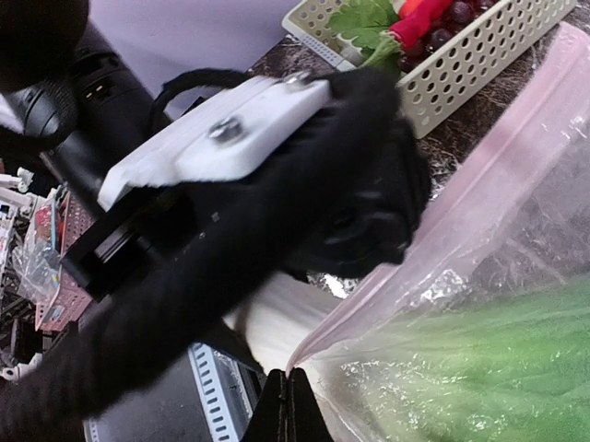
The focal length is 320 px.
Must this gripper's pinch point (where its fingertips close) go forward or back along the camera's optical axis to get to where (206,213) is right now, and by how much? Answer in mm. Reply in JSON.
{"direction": "back", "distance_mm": 25}

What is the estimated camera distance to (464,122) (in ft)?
0.79

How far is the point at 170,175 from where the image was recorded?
0.206 feet

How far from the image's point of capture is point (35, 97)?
86 mm

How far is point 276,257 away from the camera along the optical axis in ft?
0.16

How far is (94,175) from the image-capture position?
0.10m

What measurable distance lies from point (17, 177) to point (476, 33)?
1247 millimetres

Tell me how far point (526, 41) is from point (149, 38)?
51.5 cm

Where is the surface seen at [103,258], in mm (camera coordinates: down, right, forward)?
(12, -60, 92)

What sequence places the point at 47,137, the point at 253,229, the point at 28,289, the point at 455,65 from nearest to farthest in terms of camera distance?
the point at 253,229 < the point at 47,137 < the point at 455,65 < the point at 28,289

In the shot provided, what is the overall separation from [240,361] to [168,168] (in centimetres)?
9.9

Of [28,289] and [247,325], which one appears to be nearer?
[247,325]

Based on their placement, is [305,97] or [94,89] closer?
[305,97]

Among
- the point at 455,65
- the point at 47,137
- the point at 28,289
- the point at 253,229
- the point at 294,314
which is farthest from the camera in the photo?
the point at 28,289

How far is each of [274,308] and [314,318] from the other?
0.056 feet

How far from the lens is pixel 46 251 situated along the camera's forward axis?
50.2cm

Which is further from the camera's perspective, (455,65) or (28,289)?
(28,289)

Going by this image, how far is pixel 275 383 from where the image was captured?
0.265 ft

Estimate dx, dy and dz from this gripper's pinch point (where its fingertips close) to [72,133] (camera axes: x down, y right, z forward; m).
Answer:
(-0.084, -0.079, 0.001)

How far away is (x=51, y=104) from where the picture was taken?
86 millimetres

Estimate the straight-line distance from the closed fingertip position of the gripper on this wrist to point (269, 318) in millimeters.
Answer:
36

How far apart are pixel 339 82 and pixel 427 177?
2.8cm

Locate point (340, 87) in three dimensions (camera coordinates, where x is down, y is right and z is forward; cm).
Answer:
(-2.9, 1.2, 6.3)

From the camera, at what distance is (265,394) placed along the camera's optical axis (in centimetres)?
7.5

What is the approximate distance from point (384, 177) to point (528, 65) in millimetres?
303

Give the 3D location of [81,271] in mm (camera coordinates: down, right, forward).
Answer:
(16, -66, 86)

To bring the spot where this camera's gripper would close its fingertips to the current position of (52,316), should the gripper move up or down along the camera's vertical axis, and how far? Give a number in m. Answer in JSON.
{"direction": "down", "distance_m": 0.146}
